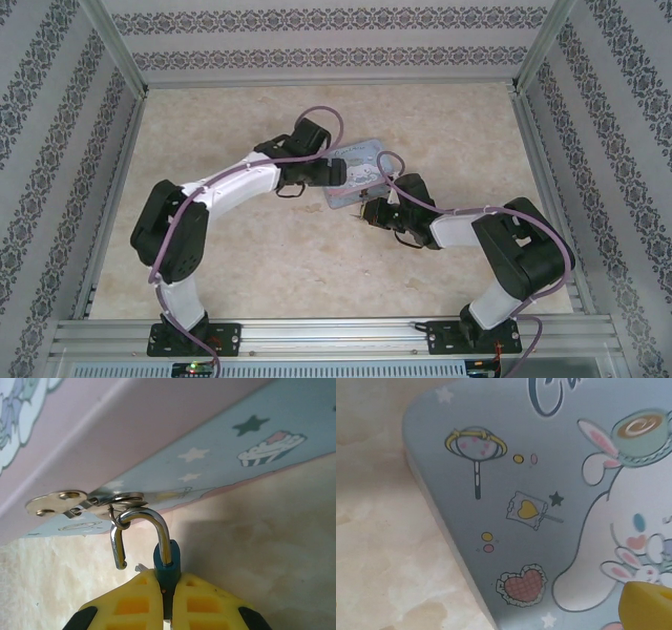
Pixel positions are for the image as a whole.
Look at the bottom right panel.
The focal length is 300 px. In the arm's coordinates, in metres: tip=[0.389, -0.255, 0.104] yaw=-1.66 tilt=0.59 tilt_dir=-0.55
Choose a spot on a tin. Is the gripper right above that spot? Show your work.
Tin: pixel (540, 492)
Spot straight below the gripper: (468, 586)
Gap right in the picture ≈ 0.027 m
Gap up in the picture ≈ 0.034 m
Picture right, in the arm's axes = (cos(yaw), sin(yaw)) = (cos(-1.66), sin(-1.66)) = (-0.089, -0.996)
Picture up, in the arm's axes = (-sin(yaw), cos(yaw)) = (0.996, -0.089)
Move = gap right × picture right + gap up × picture up = 0.027 × (-0.089, -0.996) + 0.034 × (0.996, -0.089) = (0.031, -0.030) m
New position = tip + move = (0.389, -0.255) + (0.031, -0.030) = (0.420, -0.285) m
Length of the move = √(0.031² + (-0.030)²) = 0.043 m
Lined up (within 0.02 m)? 0.043 ≥ 0.02, so no
